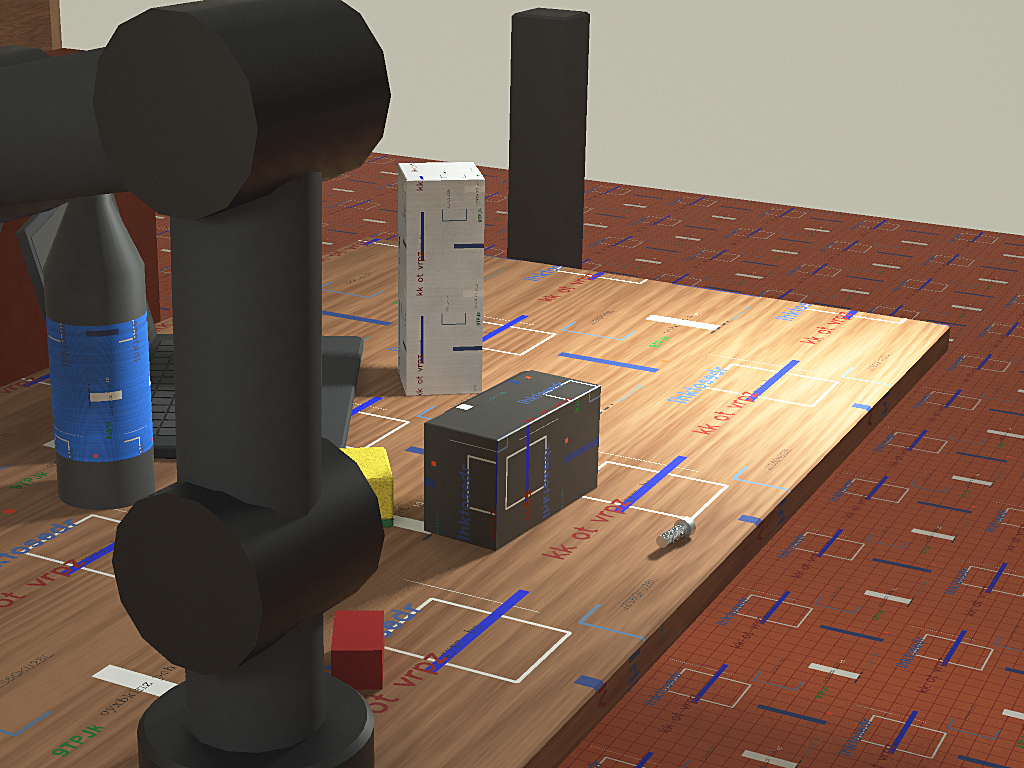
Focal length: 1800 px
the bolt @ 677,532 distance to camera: 1.36m
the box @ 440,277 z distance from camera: 1.64m
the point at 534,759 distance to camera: 1.07m
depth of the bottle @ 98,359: 1.36m
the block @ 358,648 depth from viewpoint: 1.13m
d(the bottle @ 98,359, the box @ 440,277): 0.38m
